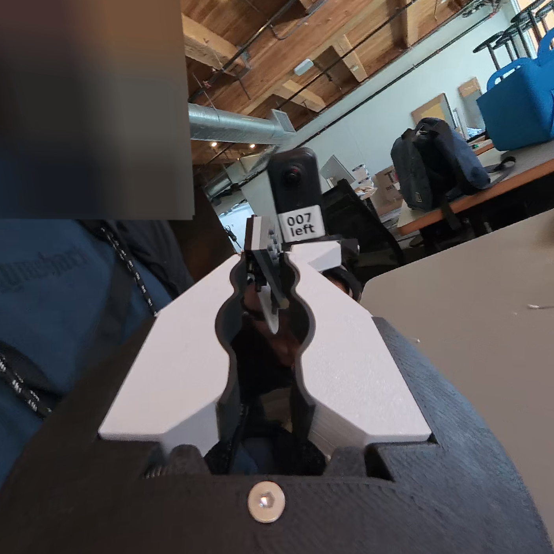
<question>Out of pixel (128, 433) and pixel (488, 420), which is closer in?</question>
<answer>pixel (128, 433)</answer>
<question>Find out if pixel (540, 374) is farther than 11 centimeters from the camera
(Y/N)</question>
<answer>Y</answer>
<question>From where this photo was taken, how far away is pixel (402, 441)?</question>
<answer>approx. 6.4 centimeters</answer>
